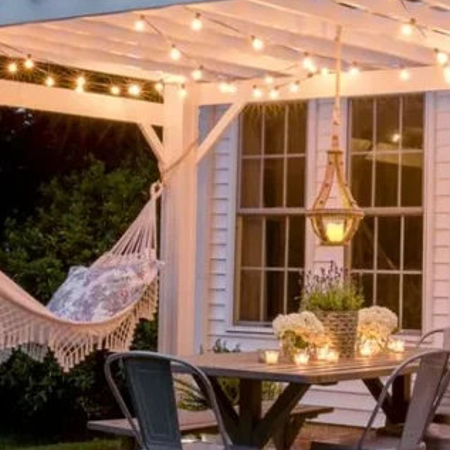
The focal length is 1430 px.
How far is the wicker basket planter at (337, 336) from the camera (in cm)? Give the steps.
Edges: (340, 310), (340, 359)
True span ≈ 22.5 cm
Span in the image = 359 − 310 = 49 px
Depth = focal length × true span ÷ span in the image = 1430 × 22.5 ÷ 49 = 656.6 cm
